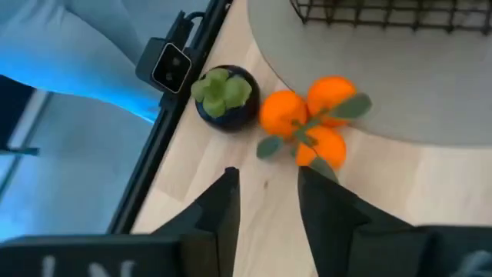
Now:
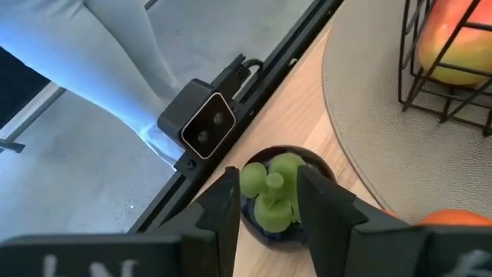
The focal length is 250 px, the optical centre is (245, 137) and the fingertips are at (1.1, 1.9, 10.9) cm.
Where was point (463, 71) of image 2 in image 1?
out of view
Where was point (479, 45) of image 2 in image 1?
out of view
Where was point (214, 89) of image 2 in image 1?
[167, 41]
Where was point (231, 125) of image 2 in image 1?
[188, 66]
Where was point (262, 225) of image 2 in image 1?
[211, 114]
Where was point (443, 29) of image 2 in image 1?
out of view
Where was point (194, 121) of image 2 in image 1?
[159, 65]
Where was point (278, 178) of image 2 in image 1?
[208, 80]
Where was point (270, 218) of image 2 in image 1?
[215, 109]
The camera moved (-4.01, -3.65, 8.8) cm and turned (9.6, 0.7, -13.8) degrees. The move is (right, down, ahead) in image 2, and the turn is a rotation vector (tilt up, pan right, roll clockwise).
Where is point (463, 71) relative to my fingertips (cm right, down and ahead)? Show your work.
Match in image 1: out of view, so can't triangulate
Estimated depth ~ 14.6 cm
Right of the camera ~ 12.9 cm
Down from the camera ~ -3.9 cm
From the fingertips = (right, down, depth) - fingertips = (12.9, -3.9, 14.6) - (1.1, 1.9, 10.9) = (11.8, -5.8, 3.7) cm
Between the fingers? no
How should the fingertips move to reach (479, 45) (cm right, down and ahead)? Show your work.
Match in image 1: out of view, so can't triangulate
Estimated depth ~ 14.2 cm
Right of the camera = (x - centre x) * depth / focal length = (479 - 245) * 14.2 / 250 = 13.3 cm
Down from the camera = (y - centre y) * depth / focal length = (45 - 137) * 14.2 / 250 = -5.2 cm
From the fingertips = (right, down, depth) - fingertips = (13.3, -5.2, 14.2) - (1.1, 1.9, 10.9) = (12.2, -7.1, 3.3) cm
Between the fingers? no
